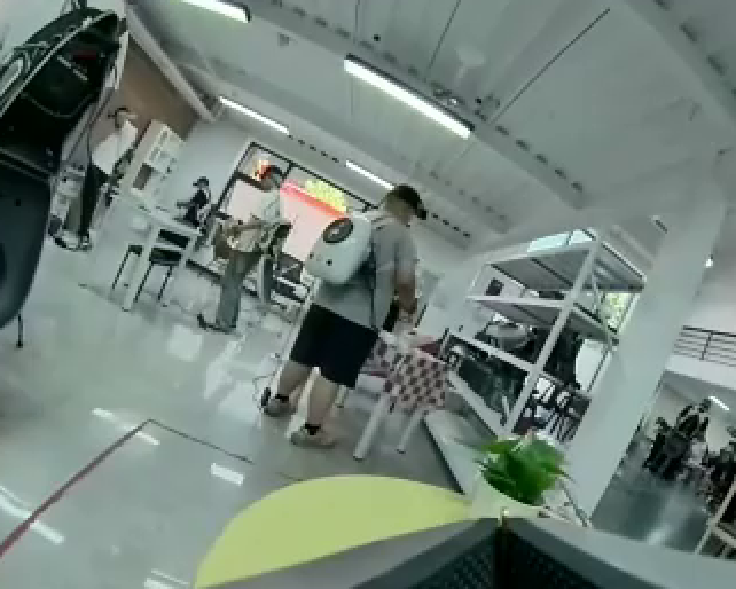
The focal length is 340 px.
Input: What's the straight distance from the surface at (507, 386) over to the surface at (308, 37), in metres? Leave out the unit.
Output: 3.171
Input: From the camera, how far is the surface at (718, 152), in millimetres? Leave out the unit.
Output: 1340
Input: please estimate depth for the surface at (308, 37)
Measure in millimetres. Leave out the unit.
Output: 2722
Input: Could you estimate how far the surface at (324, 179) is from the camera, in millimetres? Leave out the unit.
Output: 4886
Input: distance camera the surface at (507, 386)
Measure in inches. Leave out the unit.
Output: 80.4
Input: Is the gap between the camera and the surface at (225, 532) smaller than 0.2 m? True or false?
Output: false
